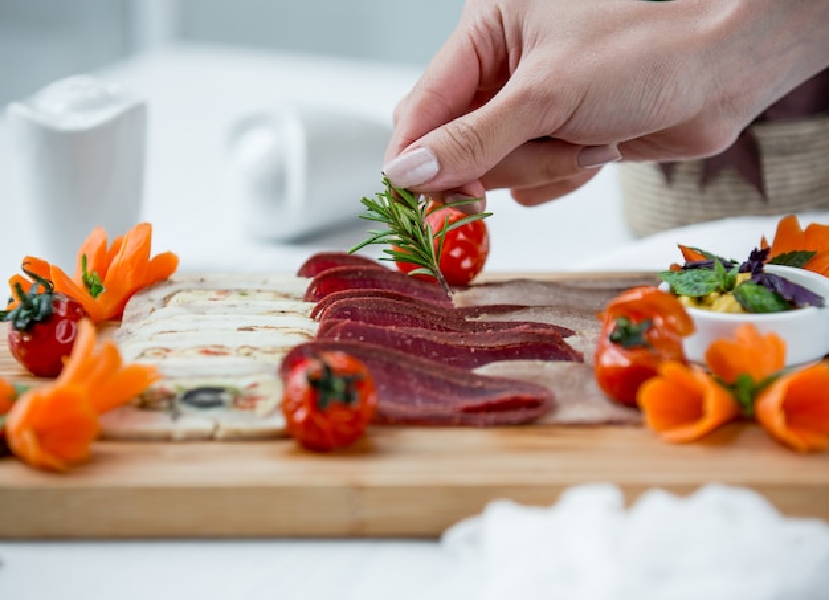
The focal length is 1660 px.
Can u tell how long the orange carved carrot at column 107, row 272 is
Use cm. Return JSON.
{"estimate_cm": 6.2}
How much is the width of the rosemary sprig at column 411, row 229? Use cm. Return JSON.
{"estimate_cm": 3.4}
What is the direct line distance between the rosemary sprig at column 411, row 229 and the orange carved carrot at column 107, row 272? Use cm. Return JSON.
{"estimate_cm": 11.3}
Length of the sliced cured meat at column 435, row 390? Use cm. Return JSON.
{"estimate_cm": 8.2}
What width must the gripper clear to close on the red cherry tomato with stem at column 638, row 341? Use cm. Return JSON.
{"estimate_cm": 2.9}
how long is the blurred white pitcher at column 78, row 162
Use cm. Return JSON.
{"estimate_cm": 8.3}
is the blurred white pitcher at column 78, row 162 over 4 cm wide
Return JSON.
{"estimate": true}
